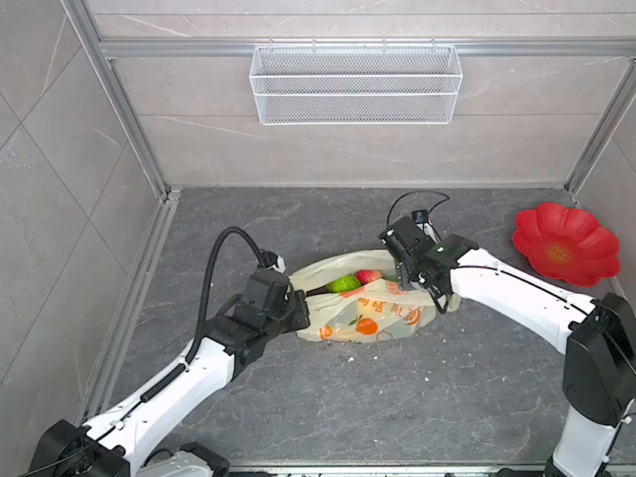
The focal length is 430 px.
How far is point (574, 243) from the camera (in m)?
1.112
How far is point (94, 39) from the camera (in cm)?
90.7
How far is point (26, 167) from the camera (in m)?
0.752
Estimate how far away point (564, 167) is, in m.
1.235
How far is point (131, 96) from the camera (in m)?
1.046
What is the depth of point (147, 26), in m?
0.915
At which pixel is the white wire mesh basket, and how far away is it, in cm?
(314, 79), 98.7 cm
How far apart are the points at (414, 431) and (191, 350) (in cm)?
48.9
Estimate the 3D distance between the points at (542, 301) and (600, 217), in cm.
75.3
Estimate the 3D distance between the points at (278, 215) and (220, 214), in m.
0.157
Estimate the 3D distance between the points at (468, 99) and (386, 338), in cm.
60.6
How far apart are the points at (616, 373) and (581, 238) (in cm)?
71.7
